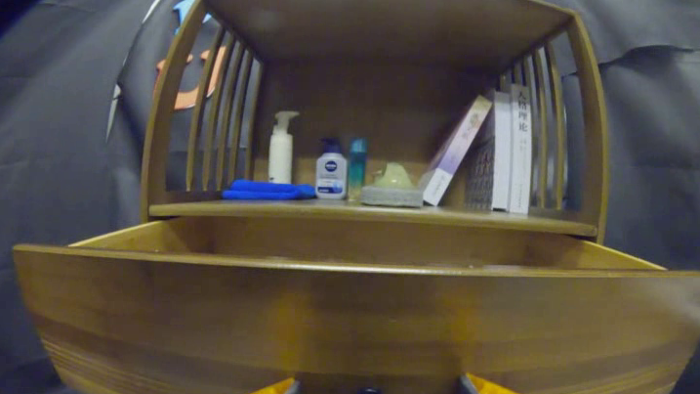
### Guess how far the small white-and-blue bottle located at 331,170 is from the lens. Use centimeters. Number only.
61.2

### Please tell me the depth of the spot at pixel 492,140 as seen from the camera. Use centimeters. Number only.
48.3

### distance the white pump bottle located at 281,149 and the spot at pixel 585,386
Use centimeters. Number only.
58.1

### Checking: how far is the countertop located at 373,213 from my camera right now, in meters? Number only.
0.300

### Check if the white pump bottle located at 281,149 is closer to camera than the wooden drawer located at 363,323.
no

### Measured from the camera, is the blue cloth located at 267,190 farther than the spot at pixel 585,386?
yes

